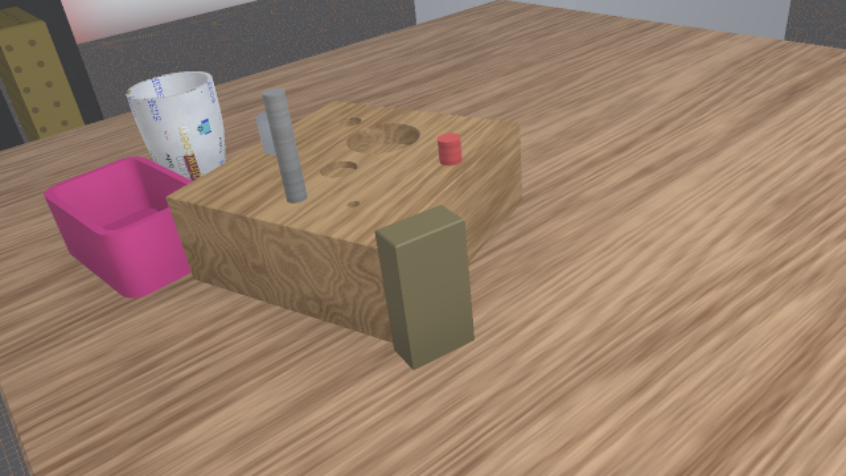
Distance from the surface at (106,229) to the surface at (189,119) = 10.7 cm
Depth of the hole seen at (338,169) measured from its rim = 0.5 cm
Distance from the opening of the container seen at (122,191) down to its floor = 4.4 cm
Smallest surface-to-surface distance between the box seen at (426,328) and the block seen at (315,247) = 0.5 cm
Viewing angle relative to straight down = 59 deg
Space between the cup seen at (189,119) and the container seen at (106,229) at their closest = 2.5 cm
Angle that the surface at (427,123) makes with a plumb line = 90 deg
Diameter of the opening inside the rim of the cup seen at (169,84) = 6.3 cm
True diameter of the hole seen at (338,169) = 2.4 cm
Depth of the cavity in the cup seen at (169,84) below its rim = 8.4 cm
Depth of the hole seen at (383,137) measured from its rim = 1.6 cm
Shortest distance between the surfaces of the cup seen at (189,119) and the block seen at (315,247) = 8.8 cm
